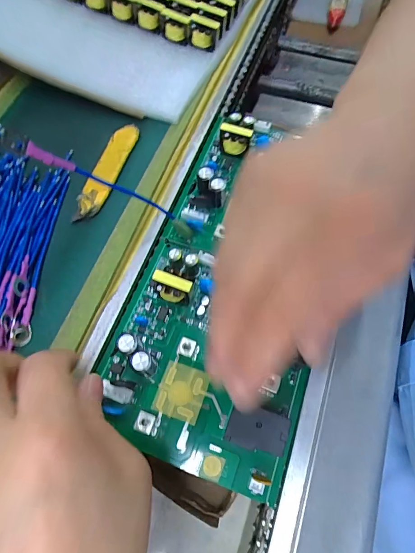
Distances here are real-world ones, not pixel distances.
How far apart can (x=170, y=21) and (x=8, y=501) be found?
33.9 cm

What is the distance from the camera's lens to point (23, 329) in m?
0.215

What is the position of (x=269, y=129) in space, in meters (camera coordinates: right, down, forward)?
(0.053, -0.124, 0.295)

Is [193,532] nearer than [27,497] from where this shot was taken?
No

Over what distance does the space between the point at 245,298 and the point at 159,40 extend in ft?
0.937

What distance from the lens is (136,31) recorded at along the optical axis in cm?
30.6

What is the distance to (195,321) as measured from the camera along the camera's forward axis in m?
0.228

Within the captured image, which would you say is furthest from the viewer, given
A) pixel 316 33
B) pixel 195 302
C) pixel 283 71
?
pixel 316 33

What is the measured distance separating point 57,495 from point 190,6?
1.167ft

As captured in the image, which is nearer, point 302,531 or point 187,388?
point 302,531

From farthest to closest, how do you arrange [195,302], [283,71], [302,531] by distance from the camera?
1. [283,71]
2. [195,302]
3. [302,531]

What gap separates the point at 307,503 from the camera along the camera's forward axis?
0.179 m

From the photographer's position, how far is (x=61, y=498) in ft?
0.374

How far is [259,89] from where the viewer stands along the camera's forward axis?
1.426ft

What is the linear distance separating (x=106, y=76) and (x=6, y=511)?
294 mm

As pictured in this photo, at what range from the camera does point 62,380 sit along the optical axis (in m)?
0.146

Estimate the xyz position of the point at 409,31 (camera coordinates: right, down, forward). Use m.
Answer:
(0.127, -0.154, 0.219)

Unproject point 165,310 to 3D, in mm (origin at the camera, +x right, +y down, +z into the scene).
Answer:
(-28, 22, 230)

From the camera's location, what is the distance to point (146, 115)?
0.282 m

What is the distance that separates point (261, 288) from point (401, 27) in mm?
215

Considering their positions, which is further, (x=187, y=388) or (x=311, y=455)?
(x=187, y=388)

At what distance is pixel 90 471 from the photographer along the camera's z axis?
0.400 feet
